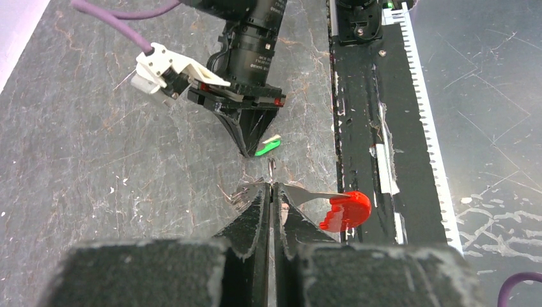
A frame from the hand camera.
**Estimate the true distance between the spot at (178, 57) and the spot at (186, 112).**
9.9 inches

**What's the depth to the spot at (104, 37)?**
23.6 inches

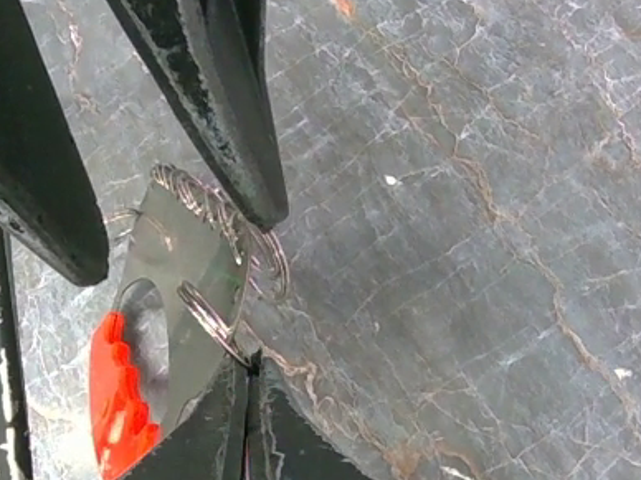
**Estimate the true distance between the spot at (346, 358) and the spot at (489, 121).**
4.2 inches

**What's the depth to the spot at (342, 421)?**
9.7 inches

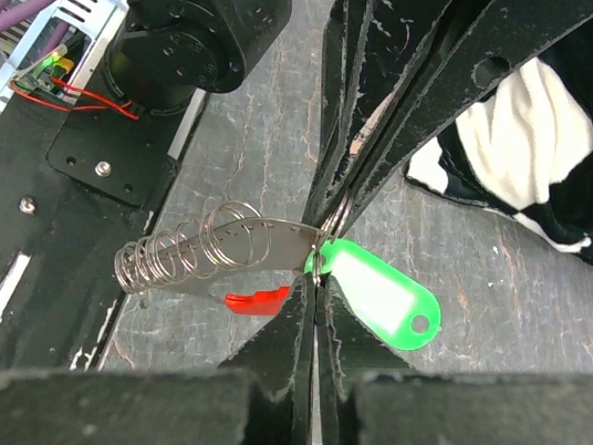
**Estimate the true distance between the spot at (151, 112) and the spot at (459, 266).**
14.2 inches

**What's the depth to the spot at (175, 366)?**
13.4 inches

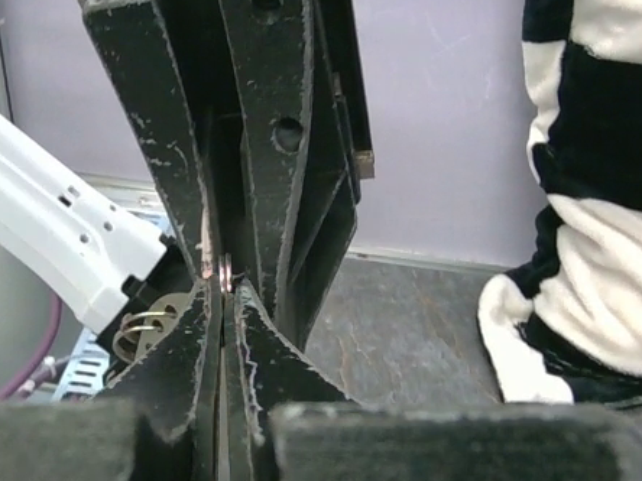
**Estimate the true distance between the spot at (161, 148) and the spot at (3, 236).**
9.2 inches

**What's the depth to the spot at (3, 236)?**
13.7 inches

